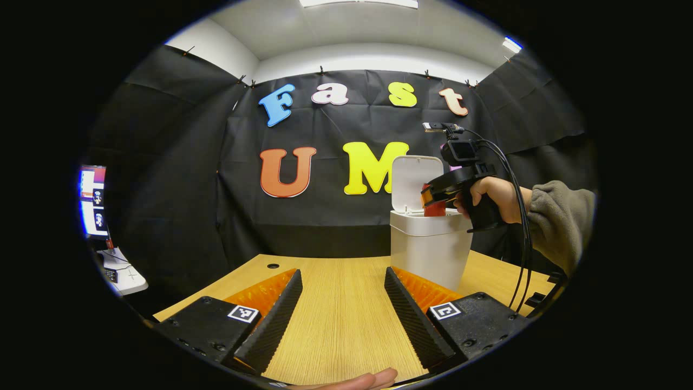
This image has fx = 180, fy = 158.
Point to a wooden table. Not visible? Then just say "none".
(x=335, y=319)
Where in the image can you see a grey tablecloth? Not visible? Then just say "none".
none
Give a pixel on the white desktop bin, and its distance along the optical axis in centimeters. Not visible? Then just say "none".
(x=430, y=249), 31.7 cm
